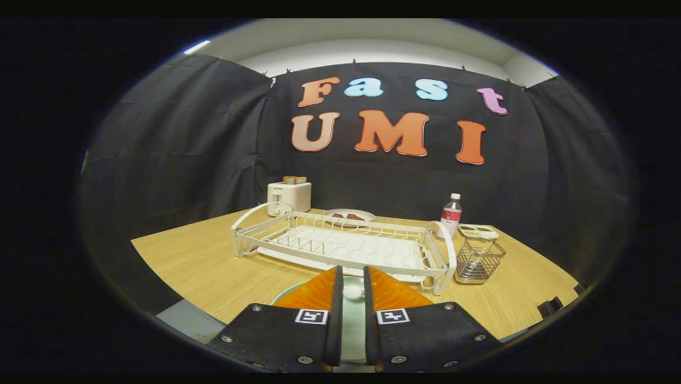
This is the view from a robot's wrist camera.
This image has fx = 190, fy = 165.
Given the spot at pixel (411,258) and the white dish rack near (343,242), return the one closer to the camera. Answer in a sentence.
That's the spot at pixel (411,258).
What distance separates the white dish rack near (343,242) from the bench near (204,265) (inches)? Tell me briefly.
Close to 13.7 inches.
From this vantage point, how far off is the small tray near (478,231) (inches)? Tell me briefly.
21.5 inches.
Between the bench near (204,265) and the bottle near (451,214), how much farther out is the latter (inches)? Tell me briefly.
8.7 inches farther.
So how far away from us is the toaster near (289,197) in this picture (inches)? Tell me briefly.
Estimated at 26.9 inches.
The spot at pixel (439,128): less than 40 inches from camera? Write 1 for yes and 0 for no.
1
